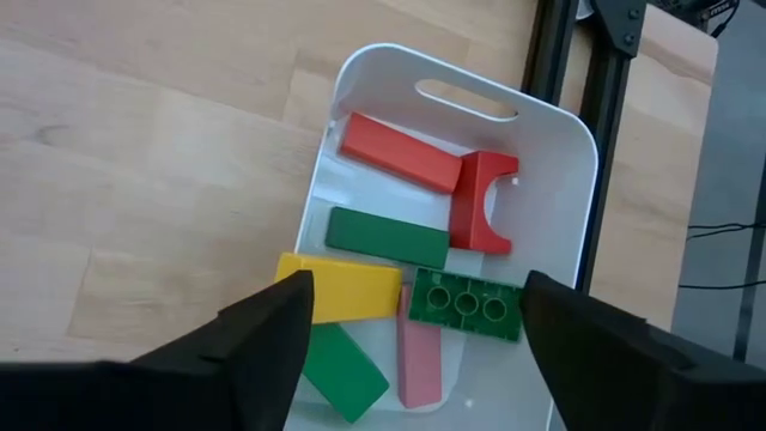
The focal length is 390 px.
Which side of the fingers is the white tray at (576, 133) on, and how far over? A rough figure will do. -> It comes to 0.09 metres to the right.
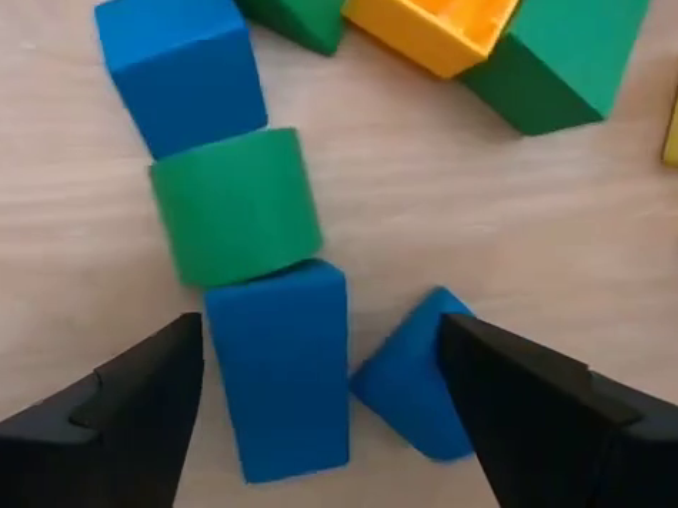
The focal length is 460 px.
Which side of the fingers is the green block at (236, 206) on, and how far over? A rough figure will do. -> It comes to 0.02 metres to the left.
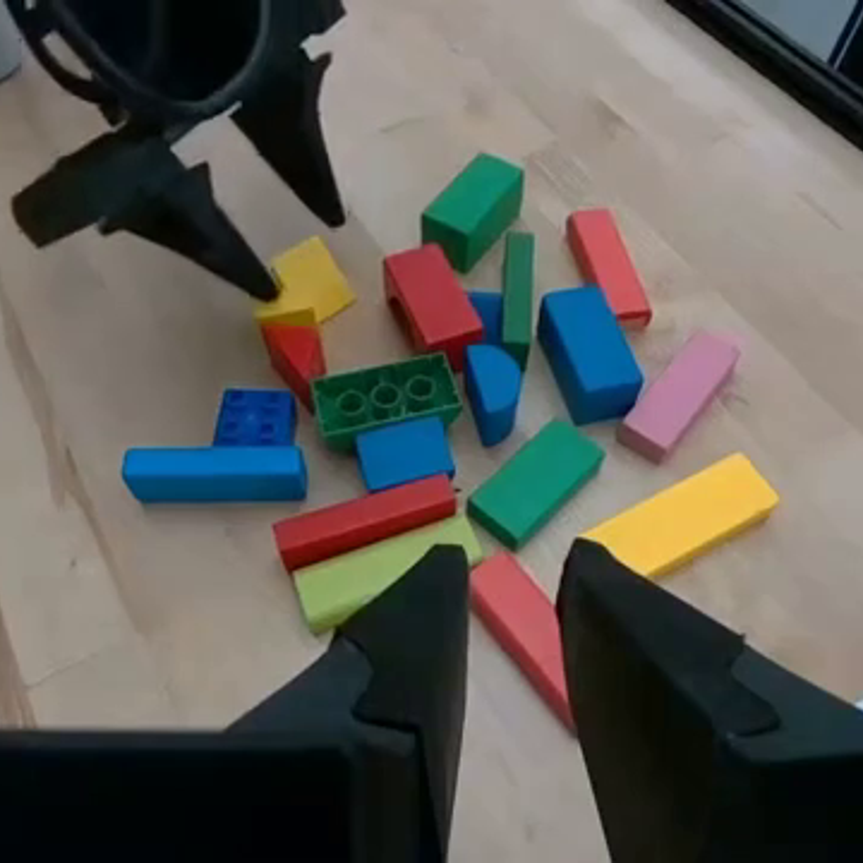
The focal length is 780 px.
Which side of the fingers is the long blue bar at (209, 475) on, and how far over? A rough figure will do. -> It comes to 0.11 metres to the left.
